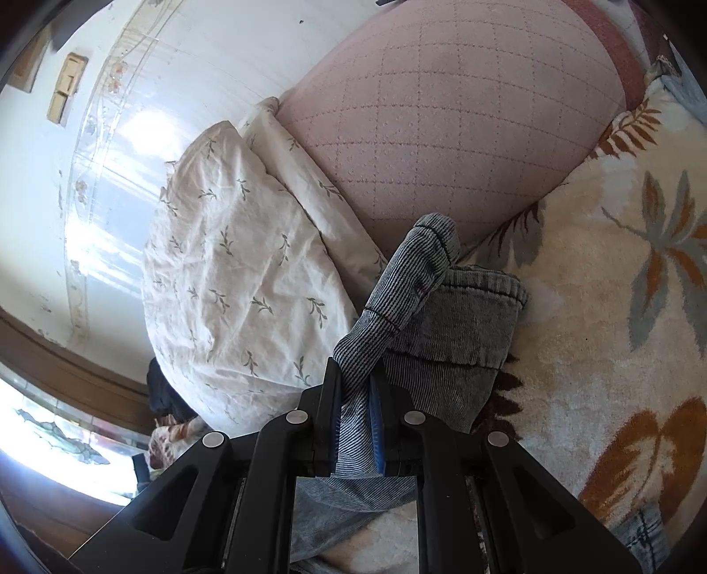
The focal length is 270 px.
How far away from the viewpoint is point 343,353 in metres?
0.107

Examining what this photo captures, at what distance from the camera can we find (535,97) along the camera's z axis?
14.4 centimetres

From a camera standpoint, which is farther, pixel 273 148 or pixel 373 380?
pixel 273 148

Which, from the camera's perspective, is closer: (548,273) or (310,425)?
(310,425)

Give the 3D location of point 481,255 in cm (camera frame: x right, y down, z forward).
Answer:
(12.0, -3.6, 22.9)

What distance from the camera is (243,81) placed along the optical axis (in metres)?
0.323

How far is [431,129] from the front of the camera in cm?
18.0

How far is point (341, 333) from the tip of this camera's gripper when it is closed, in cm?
5.4

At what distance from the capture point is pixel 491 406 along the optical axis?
0.549 ft

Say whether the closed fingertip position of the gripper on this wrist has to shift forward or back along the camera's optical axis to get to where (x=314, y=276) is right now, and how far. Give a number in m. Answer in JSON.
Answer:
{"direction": "forward", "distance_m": 0.073}

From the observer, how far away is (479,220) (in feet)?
0.721

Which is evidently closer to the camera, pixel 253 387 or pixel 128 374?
pixel 253 387

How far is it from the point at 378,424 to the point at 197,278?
0.779ft

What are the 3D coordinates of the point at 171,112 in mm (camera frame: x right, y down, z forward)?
(-324, -329, 326)

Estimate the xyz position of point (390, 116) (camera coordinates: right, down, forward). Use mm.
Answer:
(32, -144, 185)

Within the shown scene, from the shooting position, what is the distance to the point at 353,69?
189mm

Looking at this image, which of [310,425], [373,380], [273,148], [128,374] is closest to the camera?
[310,425]

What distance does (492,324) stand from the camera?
0.155m

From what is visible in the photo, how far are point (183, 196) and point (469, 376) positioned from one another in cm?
29.3

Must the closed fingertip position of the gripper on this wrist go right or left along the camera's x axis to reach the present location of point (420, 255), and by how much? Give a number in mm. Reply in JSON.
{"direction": "right", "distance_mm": 27}

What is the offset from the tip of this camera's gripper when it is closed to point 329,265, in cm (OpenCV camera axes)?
(-1.7, -5.8, 7.2)

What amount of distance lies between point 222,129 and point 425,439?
29.4 centimetres

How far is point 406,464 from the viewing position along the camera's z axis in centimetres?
6.3

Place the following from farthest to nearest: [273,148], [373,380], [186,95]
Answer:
[186,95] → [273,148] → [373,380]

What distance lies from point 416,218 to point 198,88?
1.441ft

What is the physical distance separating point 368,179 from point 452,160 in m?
0.072

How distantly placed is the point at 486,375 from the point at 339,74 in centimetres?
28.3
